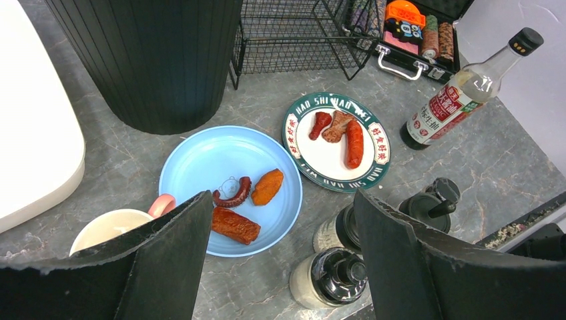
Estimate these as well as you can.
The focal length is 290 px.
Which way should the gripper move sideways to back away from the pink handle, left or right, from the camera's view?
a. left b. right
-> b.
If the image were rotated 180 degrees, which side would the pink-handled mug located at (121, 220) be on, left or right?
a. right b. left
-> a.
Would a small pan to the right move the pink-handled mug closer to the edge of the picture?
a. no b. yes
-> b.
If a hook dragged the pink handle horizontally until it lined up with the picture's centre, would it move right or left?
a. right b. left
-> a.
